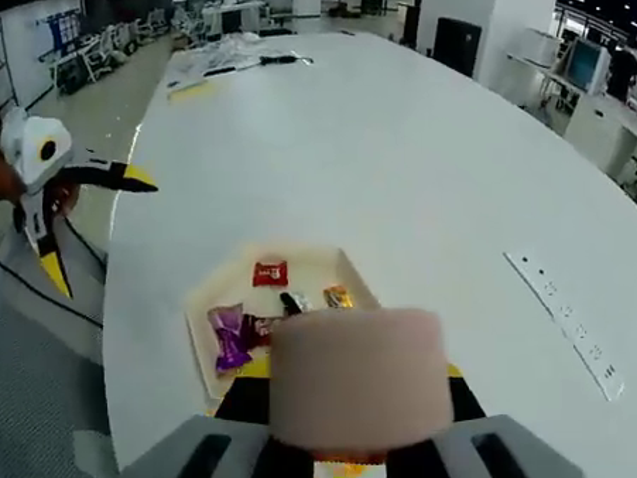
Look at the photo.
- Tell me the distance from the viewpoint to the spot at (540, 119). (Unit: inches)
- ~72.5 in.
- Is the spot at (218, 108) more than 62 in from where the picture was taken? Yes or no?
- No.
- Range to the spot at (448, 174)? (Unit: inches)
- ~20.4 in.
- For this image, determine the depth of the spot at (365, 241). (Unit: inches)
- ~16.2 in.
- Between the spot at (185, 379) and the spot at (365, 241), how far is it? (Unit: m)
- ~0.293 m.
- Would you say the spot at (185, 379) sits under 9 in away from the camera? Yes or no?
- No.
